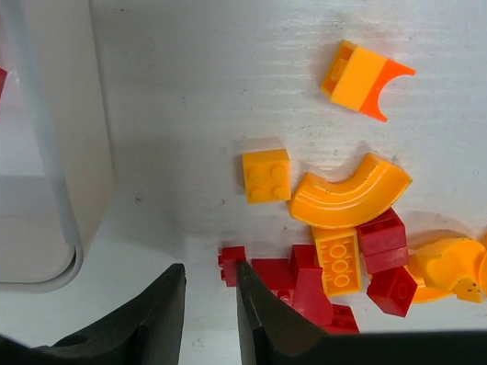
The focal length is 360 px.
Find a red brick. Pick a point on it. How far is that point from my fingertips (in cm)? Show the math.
Where the fingertips would meet: pixel (210, 270), depth ≈ 14.9 cm
Red brick: pixel (232, 259), depth ≈ 15.2 cm
Forward = object depth − fingertip depth = 15.2 − 14.9 = 0.3 cm
Right of the fingertips ≈ 0.9 cm
Down from the fingertips ≈ -0.4 cm
Total distance = √(forward² + right² + down²) = √(0.3² + 0.9² + (-0.4)²) = 1.0 cm
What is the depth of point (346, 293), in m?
0.17
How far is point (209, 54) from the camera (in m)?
0.11
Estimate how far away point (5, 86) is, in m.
0.11
